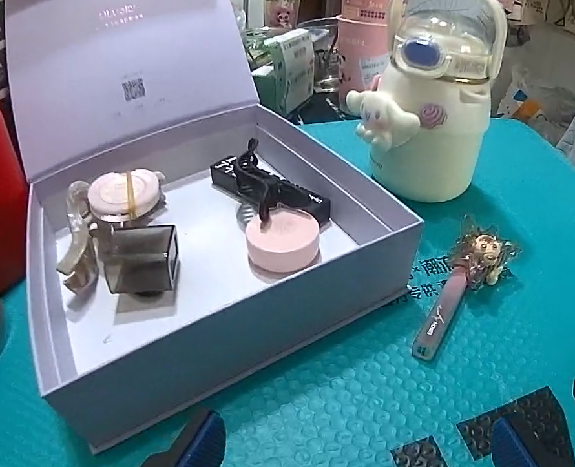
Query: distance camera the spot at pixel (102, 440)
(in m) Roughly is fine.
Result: 0.17 m
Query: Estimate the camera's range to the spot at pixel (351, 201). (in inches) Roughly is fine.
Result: 11 in
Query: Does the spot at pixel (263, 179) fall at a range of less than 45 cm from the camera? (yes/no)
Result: yes
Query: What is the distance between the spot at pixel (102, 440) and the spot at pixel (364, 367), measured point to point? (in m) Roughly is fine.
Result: 0.15 m
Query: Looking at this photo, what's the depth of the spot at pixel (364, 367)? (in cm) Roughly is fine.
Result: 21 cm
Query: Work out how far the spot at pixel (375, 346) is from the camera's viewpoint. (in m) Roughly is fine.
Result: 0.22 m
